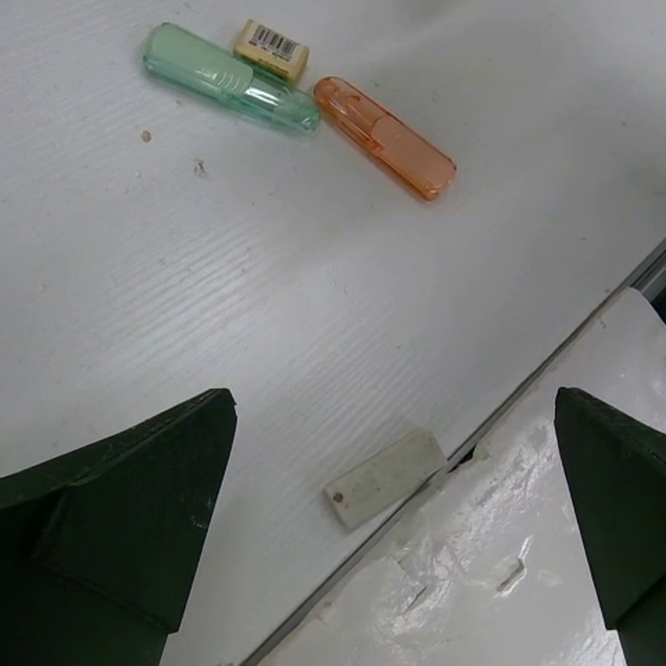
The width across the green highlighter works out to 2.3 cm.
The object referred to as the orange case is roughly 8.5 cm long.
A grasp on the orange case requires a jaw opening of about 2.3 cm.
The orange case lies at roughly 27.9 cm from the camera.
